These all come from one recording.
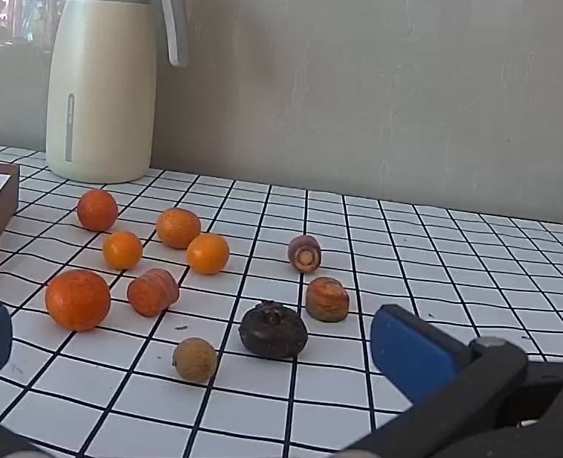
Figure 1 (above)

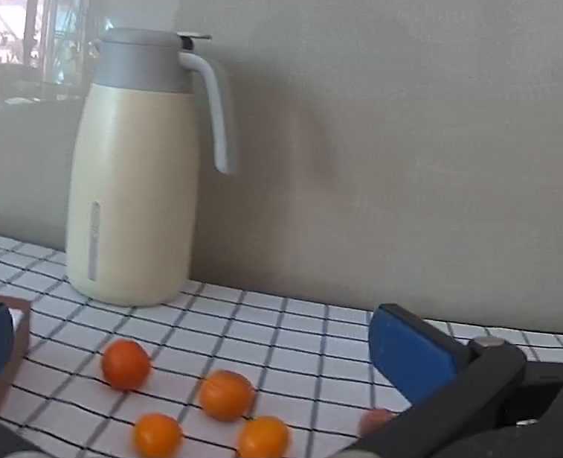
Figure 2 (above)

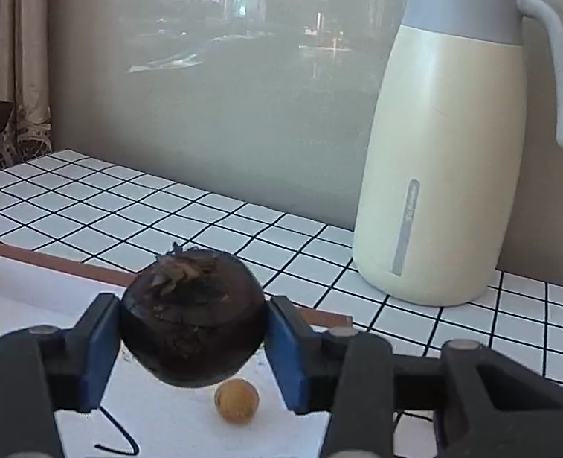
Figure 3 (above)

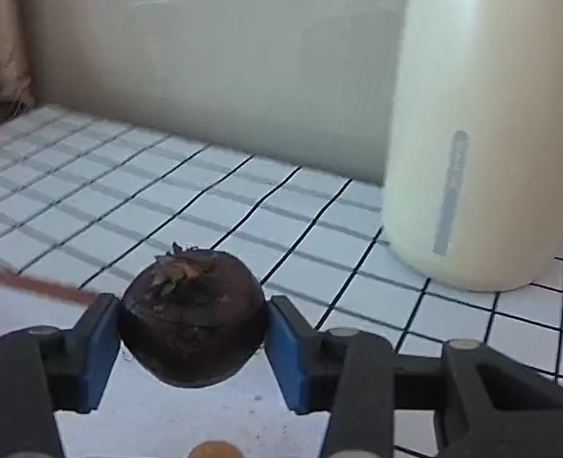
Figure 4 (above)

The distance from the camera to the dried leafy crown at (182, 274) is 14.0 centimetres.
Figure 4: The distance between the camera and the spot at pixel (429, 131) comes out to 31.7 centimetres.
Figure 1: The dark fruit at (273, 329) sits 34.9 centimetres from the camera.
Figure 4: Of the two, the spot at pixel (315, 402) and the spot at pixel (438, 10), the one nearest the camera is the spot at pixel (315, 402).
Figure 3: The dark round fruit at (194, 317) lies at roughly 13.2 centimetres from the camera.
